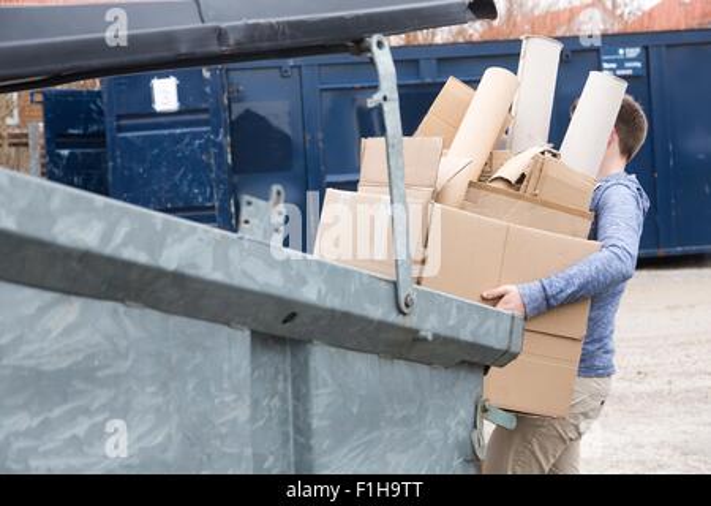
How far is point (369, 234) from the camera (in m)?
2.701
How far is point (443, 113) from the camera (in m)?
3.584
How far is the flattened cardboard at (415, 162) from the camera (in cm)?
277.7
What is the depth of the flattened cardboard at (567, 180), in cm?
311.3
